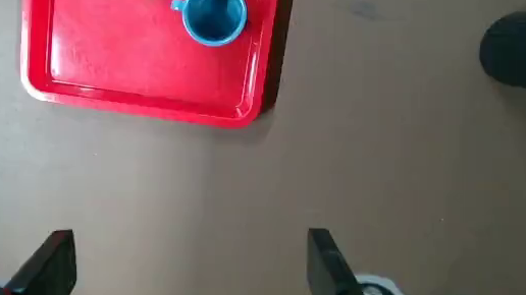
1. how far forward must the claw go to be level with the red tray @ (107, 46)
41 cm
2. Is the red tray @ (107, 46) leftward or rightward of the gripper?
left
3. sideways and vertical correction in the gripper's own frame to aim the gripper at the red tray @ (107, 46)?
15 cm to the left, then 8 cm up
